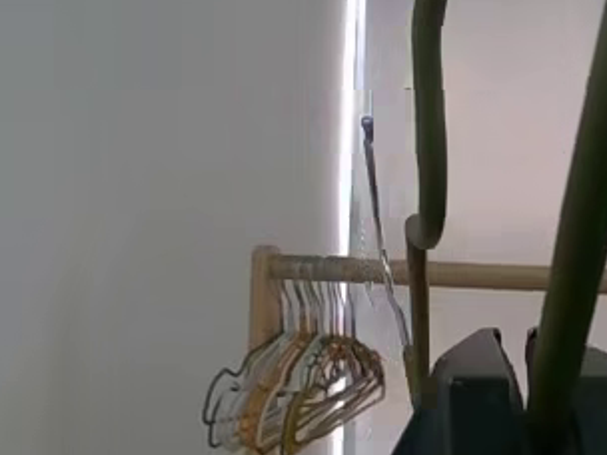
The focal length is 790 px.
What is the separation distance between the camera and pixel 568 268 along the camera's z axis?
63 millimetres

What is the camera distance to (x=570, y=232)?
6.2cm

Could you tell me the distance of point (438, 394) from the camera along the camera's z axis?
0.239ft

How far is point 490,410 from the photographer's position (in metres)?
0.068

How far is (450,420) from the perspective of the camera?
68mm

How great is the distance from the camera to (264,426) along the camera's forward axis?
2.562 feet

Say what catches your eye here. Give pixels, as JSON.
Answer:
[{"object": "wire hanger", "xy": [602, 174]}]

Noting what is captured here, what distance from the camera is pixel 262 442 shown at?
2.540ft
